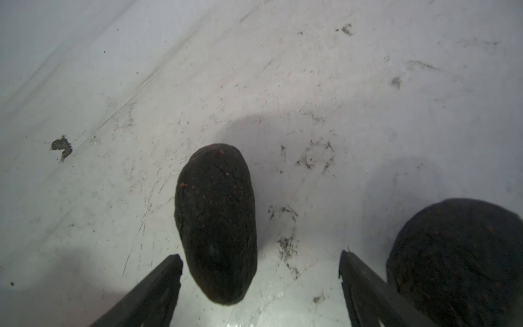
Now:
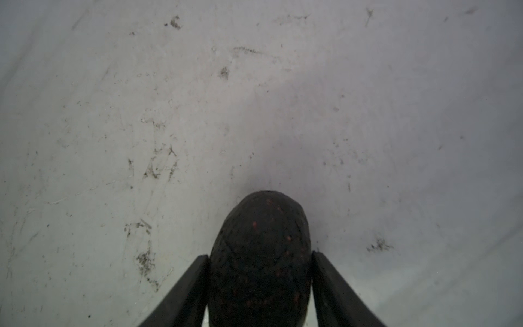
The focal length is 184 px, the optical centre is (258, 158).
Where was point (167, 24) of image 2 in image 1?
[339, 30]
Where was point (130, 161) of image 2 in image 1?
[283, 147]
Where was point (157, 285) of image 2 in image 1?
[297, 273]
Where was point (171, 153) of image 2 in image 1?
[328, 147]
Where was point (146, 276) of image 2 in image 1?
[286, 261]
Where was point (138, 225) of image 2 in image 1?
[284, 209]
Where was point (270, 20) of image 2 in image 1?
[453, 41]
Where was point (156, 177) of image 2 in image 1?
[309, 168]
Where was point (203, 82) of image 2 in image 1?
[372, 87]
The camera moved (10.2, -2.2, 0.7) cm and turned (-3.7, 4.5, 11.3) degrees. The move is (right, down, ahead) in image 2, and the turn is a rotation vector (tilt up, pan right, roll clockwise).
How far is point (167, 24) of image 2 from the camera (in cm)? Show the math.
In image 1: (339, 30)
Lens distortion: small, but non-square pixels can throw off triangulation
Estimated depth ~ 14.0 cm
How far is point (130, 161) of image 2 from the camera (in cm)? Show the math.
In image 1: (283, 147)
Lens distortion: small
With the camera's turn undone = (283, 147) rotated by (3.7, -4.5, -11.3) degrees = (265, 132)
Disparity in x = 265 - 130 = 135 px
Pixels from centre = 265 - 258 = 7 px
Depth = (focal length * move right - pixels from centre * move ahead) / disparity = (184 * 10.2 - 7 * 0.7) / 135 = (1876.8 - 4.9) / 135 = 1871.9 / 135 = 13.9 cm
